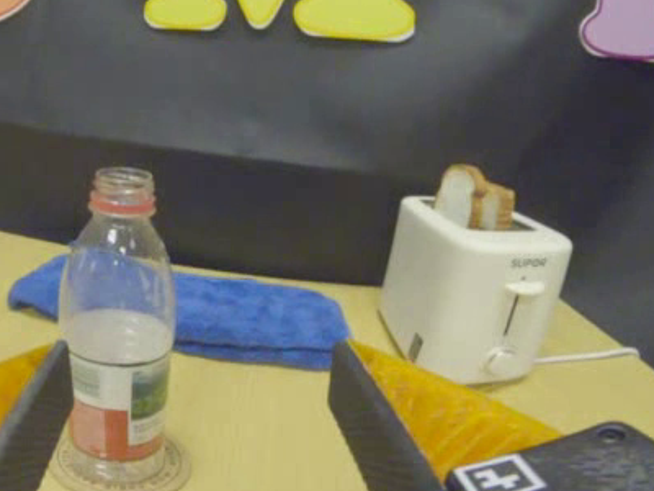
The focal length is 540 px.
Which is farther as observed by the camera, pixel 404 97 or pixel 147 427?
pixel 404 97

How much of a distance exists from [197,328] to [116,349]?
0.827 feet

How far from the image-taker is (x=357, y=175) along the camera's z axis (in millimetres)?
632

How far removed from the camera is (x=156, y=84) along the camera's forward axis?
2.035 ft

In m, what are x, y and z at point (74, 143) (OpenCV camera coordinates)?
(-0.347, -0.151, 0.651)

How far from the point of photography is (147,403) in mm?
257

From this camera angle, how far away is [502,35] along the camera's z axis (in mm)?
551

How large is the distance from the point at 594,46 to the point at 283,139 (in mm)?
409

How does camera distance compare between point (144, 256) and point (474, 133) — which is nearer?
point (144, 256)

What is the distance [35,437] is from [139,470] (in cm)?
21.4

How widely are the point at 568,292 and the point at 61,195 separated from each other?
73.3 cm

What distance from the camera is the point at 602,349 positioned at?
551mm

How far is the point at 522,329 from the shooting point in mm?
444

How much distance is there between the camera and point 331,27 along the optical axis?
1.895 ft

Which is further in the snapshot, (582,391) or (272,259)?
(272,259)

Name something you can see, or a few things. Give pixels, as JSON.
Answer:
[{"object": "water bottle", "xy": [118, 323]}]

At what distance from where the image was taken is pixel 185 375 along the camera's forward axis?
444 millimetres

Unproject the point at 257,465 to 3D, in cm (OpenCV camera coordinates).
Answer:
(-3.8, 18.0, 34.2)
